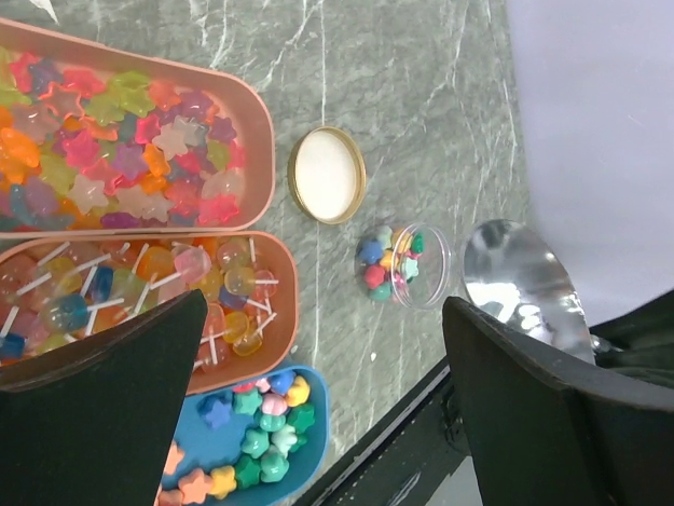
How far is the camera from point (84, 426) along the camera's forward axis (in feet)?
0.263

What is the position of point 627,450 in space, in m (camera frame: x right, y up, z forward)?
(0.038, -0.026, 0.055)

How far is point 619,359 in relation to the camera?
20.8 centimetres

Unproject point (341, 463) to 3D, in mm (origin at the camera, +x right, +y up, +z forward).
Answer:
(4, -216, 430)

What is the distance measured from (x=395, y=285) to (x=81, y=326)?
0.913 ft

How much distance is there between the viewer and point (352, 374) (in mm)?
424

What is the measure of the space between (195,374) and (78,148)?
0.159 meters

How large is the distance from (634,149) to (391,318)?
46.2cm

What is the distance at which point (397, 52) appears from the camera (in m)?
0.449

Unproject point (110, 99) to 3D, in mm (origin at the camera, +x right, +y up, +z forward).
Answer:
(-134, 91, 249)

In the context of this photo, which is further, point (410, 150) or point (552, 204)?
point (552, 204)

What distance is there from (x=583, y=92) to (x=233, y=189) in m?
0.580

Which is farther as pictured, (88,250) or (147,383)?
(88,250)

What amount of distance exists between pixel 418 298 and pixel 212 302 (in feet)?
0.870

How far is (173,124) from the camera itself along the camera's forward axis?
0.273 metres

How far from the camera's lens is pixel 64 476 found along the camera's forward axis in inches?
2.96

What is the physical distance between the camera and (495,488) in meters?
0.099

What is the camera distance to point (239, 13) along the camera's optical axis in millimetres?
322

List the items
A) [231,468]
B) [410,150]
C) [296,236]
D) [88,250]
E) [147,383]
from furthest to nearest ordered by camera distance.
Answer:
[410,150] → [296,236] → [231,468] → [88,250] → [147,383]

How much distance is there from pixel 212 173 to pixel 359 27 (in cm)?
22.7

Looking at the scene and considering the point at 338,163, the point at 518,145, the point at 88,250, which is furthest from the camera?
the point at 518,145

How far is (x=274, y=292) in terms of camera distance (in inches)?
12.90

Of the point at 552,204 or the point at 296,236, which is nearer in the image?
the point at 296,236
